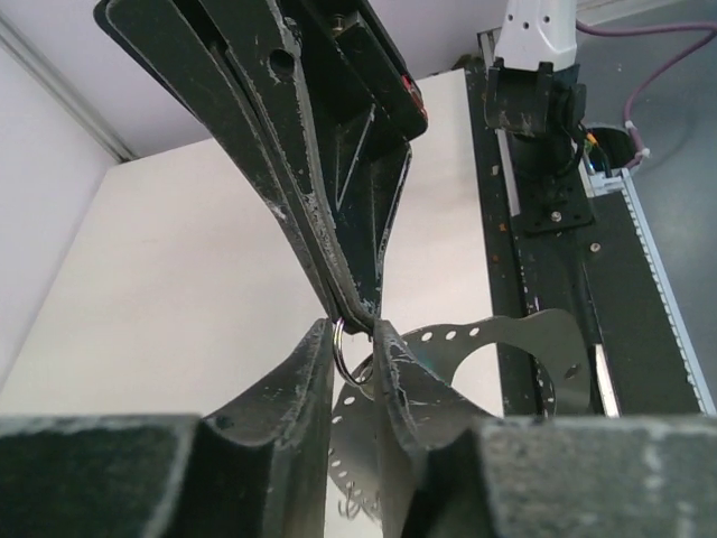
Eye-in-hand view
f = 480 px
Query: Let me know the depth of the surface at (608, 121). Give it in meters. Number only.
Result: 0.578
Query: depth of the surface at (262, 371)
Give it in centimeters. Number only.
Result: 55.6
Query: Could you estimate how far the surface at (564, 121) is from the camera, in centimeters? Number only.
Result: 47.0
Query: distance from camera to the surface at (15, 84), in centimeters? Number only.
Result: 79.9
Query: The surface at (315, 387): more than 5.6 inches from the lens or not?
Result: no
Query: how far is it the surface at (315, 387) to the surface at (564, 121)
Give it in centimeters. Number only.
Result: 46.2
